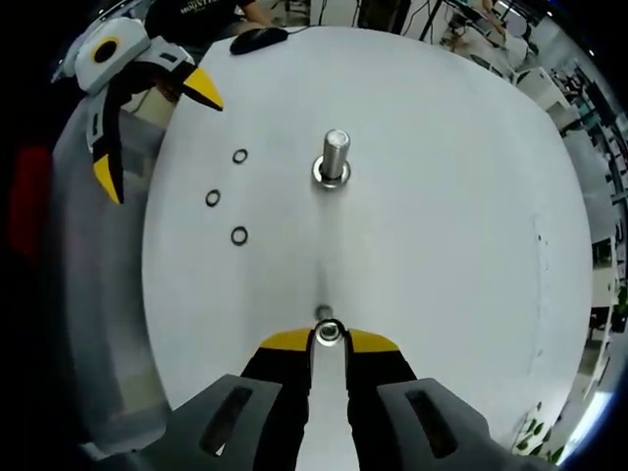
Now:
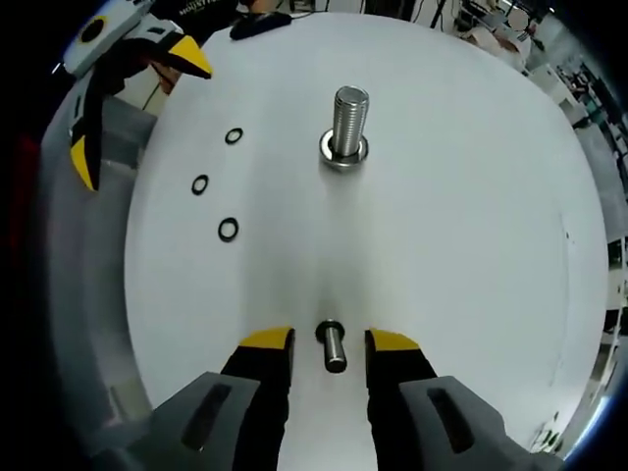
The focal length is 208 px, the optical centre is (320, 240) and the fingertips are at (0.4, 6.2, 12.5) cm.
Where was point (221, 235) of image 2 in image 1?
[233, 240]
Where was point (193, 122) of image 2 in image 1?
[201, 139]
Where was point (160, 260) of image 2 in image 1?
[177, 262]
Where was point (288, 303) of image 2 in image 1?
[288, 306]
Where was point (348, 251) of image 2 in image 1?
[336, 257]
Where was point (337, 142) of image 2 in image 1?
[325, 168]
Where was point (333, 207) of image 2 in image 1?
[324, 220]
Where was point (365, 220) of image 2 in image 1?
[348, 230]
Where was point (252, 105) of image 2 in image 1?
[254, 127]
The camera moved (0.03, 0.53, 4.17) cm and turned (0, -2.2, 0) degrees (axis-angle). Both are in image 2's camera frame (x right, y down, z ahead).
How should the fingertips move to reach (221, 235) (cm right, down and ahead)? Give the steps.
Match in image 1: (233, 240)
Lens distortion: too large to triangulate
Depth ≈ 14.9 cm
Right of the camera ≈ -7.7 cm
Down from the camera ≈ -0.4 cm
From the fingertips = (right, down, depth) − fingertips = (-7.7, -0.4, 14.9) − (0.4, 6.2, 12.5) = (-8.1, -6.6, 2.4) cm
Between the fingers? no
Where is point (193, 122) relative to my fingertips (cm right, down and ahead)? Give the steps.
Match in image 1: (201, 139)
Lens distortion: too large to triangulate
Depth ≈ 17.1 cm
Right of the camera ≈ -14.0 cm
Down from the camera ≈ -13.1 cm
From the fingertips = (right, down, depth) − fingertips = (-14.0, -13.1, 17.1) − (0.4, 6.2, 12.5) = (-14.4, -19.3, 4.6) cm
Between the fingers? no
